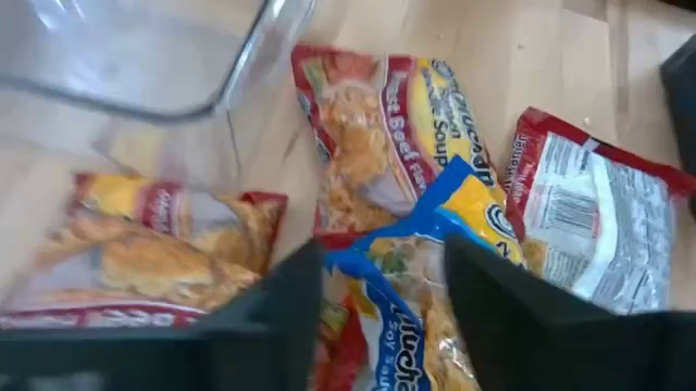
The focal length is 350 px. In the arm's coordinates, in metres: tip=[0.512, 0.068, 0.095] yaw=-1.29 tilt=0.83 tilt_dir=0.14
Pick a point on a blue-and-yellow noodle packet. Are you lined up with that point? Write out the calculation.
Blue-and-yellow noodle packet: pixel (389, 264)
Going straight down, the gripper lands at: (359, 281)
Gap right in the picture ~ 0.012 m
Gap up in the picture ~ 0.007 m
Picture right, in the arm's axes = (cos(yaw), sin(yaw)) = (cos(-1.29), sin(-1.29)) = (0.277, -0.961)
Picture up, in the arm's axes = (-sin(yaw), cos(yaw)) = (0.961, 0.277)
Move = gap right * picture right + gap up * picture up = 0.012 * (0.277, -0.961) + 0.007 * (0.961, 0.277) = (0.010, -0.010) m
Goal = tip + move = (0.512, 0.068) + (0.010, -0.010) = (0.522, 0.058) m
Length of the move = sqrt(0.010**2 + (-0.010)**2) = 0.014 m
Lined up (within 0.02 m)? 0.014 < 0.02, so yes
